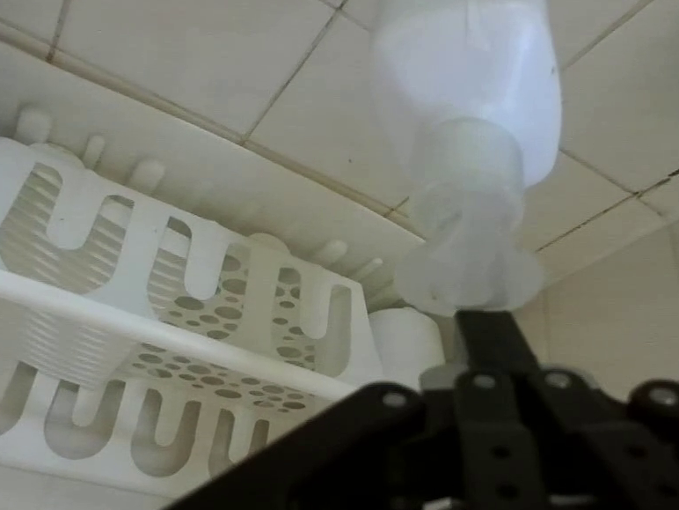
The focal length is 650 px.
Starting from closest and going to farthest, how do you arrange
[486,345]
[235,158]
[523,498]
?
[523,498] < [486,345] < [235,158]

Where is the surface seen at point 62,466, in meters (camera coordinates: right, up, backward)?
(-0.247, -0.189, -0.584)

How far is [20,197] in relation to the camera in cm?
35.9

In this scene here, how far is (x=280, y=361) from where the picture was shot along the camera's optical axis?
0.38 m

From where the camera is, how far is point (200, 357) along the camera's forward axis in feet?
1.17

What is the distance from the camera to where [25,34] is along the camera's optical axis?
343mm

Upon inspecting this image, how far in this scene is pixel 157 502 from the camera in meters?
0.63

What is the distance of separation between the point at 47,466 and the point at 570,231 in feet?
1.59

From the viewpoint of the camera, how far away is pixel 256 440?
688 millimetres

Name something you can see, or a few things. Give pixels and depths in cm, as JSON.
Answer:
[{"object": "dish rack", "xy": [69, 300], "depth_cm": 32.7}]

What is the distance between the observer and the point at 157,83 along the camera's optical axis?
361 mm

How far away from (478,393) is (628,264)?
356 millimetres

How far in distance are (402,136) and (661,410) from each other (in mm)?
104

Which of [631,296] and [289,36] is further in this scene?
[631,296]

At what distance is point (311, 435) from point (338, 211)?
327 millimetres

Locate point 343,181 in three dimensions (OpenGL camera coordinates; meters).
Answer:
(0.003, 0.047, -0.414)

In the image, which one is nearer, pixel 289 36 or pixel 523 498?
pixel 523 498

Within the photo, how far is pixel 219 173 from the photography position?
407mm
